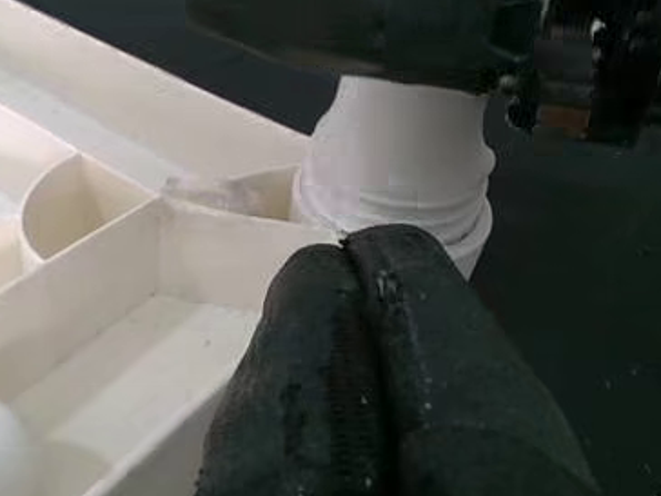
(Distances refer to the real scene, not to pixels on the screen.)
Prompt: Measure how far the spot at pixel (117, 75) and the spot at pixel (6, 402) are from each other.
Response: roughly 12.5 cm

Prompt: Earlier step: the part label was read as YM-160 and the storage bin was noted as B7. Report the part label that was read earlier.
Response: The part label was YM-160.

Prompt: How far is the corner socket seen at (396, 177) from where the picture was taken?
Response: roughly 17.9 cm

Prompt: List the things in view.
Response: In view are black gripper fingers, a white ribbed structure, a white round post, a dark device at the top and a dark background.

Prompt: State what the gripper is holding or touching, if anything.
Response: The black fingertips appear to be at the edge of the white structure, next to the round post, but it is not clear whether they are gripping it.

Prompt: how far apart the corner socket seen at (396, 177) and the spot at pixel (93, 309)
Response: roughly 8.2 cm

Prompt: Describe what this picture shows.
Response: A pair of black gripper fingers is close to a white ribbed piece of furniture or similar object, with a white round post standing at its corner and a dark device above it.

